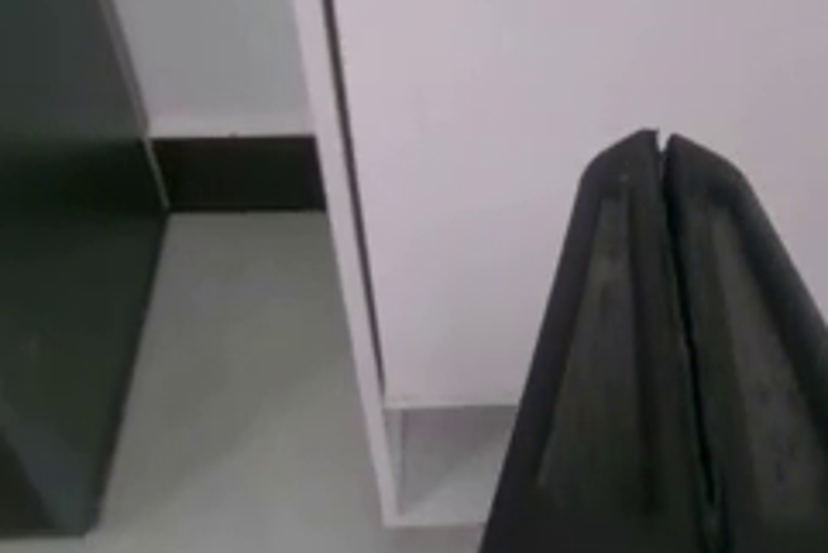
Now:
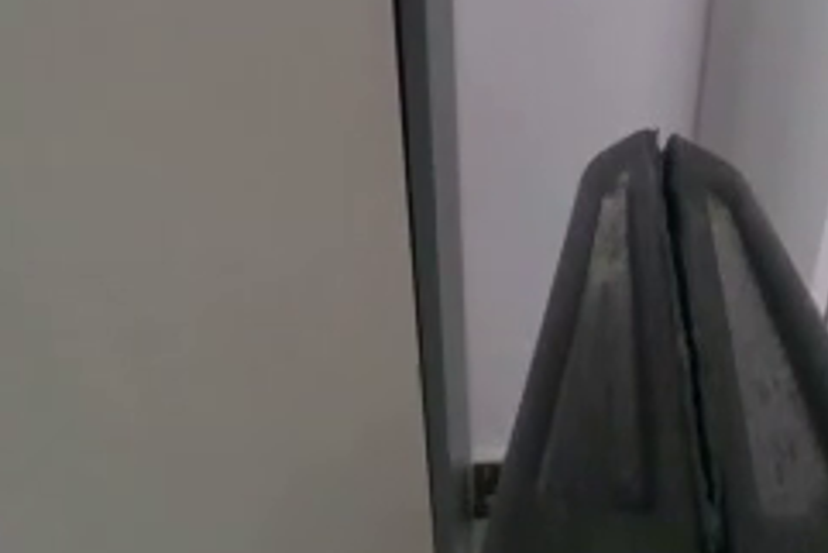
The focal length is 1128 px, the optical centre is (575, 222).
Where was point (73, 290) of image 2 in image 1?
out of view
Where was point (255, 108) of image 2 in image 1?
out of view
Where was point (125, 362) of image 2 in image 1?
out of view
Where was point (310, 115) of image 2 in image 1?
out of view
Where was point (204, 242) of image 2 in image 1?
out of view
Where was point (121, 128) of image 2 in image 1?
out of view
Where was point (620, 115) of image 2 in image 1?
out of view
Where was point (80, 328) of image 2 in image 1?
out of view
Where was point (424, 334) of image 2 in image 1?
out of view
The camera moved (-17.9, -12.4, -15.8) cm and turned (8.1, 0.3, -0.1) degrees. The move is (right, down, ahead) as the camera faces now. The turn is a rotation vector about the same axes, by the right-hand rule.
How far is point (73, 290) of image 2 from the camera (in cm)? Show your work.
Same point in image 1: out of view, so can't triangulate
Depth ≈ 40.4 cm
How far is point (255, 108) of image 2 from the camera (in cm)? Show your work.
Same point in image 1: out of view, so can't triangulate
Depth ≈ 36.5 cm
